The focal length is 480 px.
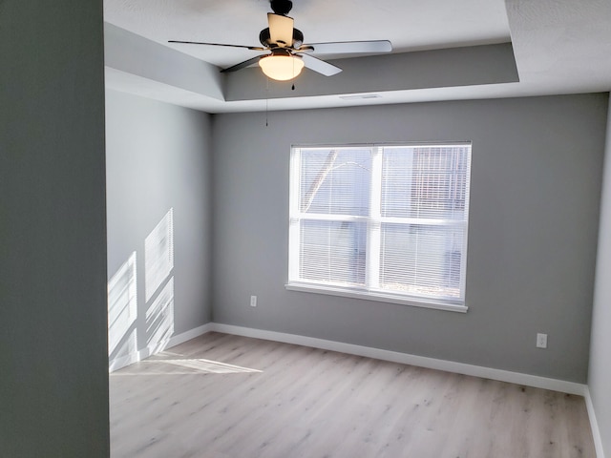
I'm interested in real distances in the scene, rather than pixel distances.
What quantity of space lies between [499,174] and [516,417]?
192 cm

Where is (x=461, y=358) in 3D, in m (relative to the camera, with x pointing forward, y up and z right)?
(4.27, -1.15, 1.39)

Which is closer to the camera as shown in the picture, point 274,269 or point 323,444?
point 323,444

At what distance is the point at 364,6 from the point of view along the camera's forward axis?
2.81 meters

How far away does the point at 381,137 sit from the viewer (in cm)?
450

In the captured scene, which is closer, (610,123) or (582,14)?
(582,14)

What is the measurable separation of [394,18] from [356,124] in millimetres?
1639

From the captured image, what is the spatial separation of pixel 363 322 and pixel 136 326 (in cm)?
214

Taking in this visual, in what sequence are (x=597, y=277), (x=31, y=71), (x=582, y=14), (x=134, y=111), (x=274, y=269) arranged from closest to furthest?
(x=31, y=71), (x=582, y=14), (x=597, y=277), (x=134, y=111), (x=274, y=269)

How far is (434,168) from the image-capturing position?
14.2 ft

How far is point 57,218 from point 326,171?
13.2 ft

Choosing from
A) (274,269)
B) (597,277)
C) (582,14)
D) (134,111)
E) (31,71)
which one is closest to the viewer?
(31,71)

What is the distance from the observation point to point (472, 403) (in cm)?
368

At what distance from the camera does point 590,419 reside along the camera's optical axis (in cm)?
340

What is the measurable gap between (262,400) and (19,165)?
3163 mm

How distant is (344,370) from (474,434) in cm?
135

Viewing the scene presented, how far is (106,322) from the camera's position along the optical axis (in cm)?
105

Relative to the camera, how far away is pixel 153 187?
4555mm

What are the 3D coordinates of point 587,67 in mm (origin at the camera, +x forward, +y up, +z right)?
(2811, 950, 1656)

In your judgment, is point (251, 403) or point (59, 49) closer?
point (59, 49)

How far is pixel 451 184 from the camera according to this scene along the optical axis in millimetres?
4285

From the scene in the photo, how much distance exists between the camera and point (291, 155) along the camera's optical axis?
16.3 feet

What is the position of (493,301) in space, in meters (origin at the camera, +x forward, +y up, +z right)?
(4.11, -0.62, 1.61)
